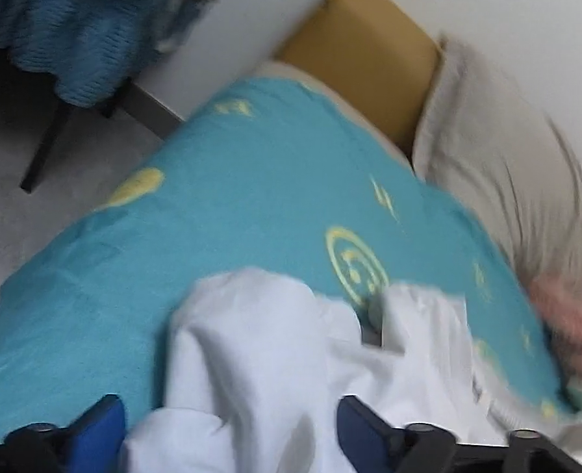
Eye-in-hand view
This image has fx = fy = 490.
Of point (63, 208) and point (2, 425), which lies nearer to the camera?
Point (2, 425).
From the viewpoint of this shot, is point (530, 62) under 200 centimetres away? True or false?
True.
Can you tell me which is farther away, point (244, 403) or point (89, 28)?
Point (89, 28).
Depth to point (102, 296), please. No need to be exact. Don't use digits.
Twenty-two centimetres.
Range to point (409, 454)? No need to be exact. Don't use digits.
Nine centimetres.
